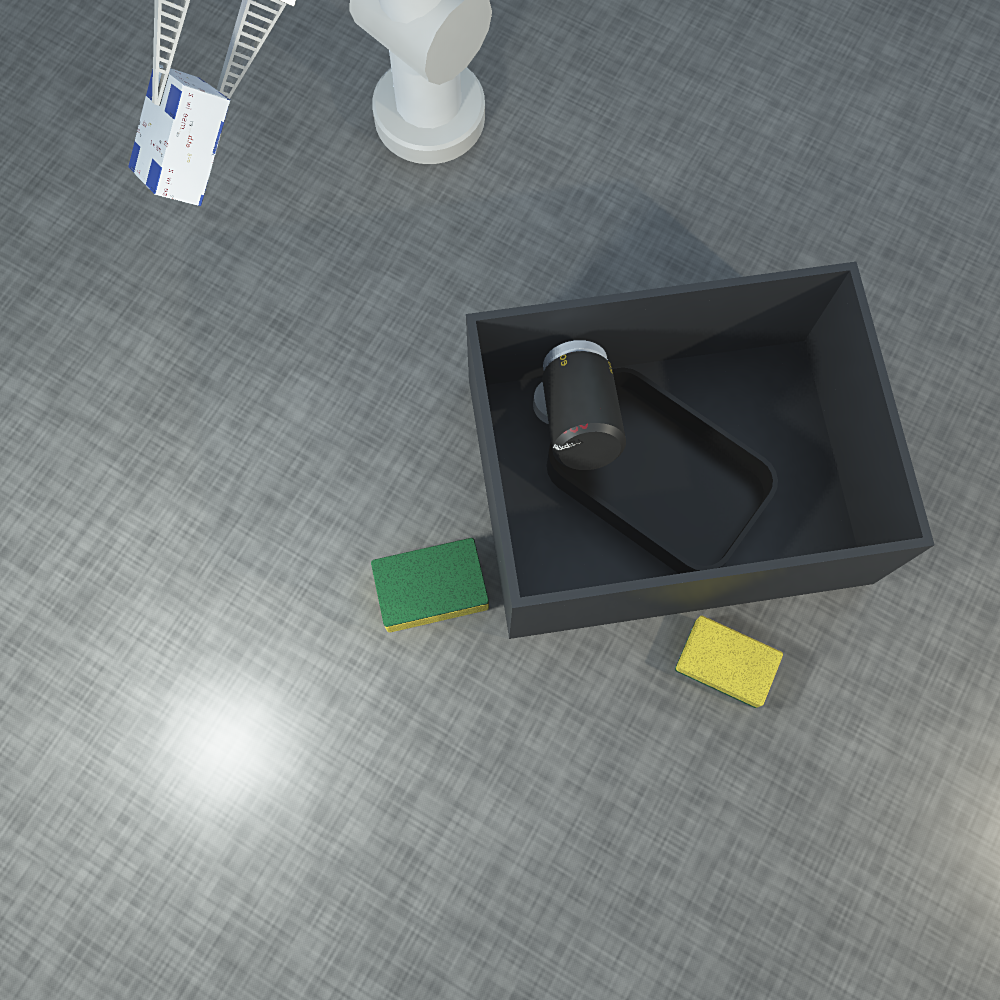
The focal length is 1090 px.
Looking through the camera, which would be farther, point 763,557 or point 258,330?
point 258,330

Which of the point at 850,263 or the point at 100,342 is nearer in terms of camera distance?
the point at 850,263

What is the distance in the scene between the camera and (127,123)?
1.341 m

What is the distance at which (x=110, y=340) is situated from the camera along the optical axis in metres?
1.257

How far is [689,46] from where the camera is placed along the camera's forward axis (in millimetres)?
1380

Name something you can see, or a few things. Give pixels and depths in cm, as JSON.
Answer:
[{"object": "sponge", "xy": [430, 585], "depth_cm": 113.5}]

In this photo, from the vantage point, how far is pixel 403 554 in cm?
114.5

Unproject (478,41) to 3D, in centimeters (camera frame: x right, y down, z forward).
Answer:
(-2.4, -50.2, 119.2)

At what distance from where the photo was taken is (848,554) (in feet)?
3.330

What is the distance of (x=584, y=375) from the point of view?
43.02 inches

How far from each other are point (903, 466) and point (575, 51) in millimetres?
695

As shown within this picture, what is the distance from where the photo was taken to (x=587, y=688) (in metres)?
1.146

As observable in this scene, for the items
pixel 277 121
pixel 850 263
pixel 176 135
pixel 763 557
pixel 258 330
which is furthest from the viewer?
pixel 277 121

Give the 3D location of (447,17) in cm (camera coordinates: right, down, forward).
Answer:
(-5.4, -49.2, 111.0)

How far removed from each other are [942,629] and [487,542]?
0.497 meters

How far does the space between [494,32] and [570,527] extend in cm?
65.8

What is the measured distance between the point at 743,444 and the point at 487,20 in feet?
1.755

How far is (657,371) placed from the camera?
1.248m
